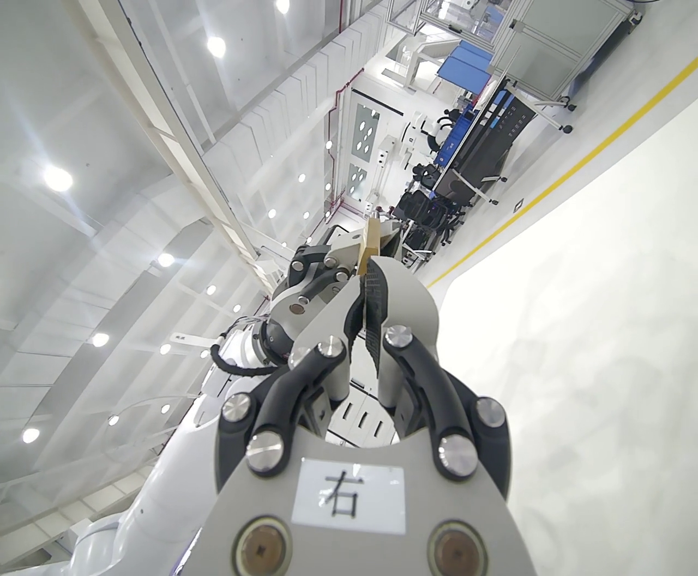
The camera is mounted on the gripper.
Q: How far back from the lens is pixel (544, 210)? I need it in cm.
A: 185.1 cm.
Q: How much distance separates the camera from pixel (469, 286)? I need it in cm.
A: 49.8 cm.
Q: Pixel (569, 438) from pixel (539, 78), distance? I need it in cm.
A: 329.7 cm.
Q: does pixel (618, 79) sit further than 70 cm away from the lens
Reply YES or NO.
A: YES.
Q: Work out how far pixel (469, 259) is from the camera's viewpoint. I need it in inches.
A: 116.9 in.
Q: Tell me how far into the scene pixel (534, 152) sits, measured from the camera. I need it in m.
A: 2.623 m.
